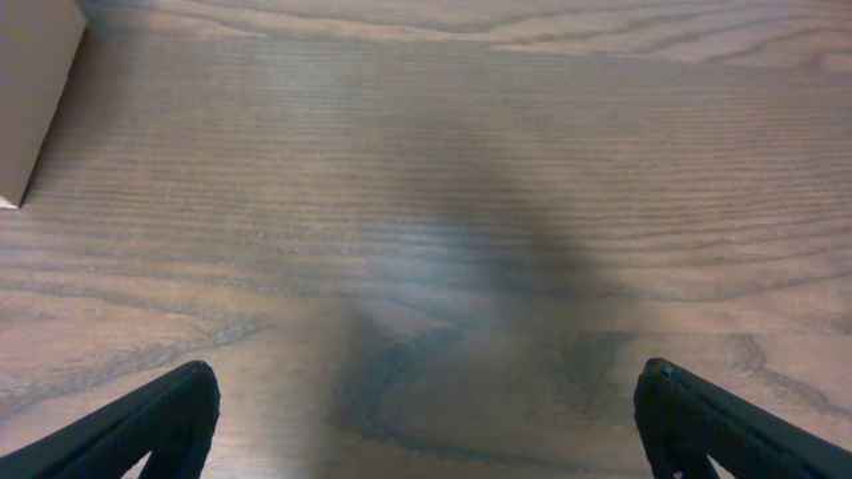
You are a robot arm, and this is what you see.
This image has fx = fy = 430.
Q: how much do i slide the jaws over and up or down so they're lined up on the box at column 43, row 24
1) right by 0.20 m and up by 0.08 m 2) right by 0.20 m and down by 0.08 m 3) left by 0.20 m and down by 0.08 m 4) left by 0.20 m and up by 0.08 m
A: 4
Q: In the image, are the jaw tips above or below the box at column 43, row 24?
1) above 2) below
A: 2
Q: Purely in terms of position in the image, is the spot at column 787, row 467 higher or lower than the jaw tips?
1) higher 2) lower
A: 2
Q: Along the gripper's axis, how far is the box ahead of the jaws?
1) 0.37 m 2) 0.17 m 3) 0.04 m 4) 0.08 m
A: 2
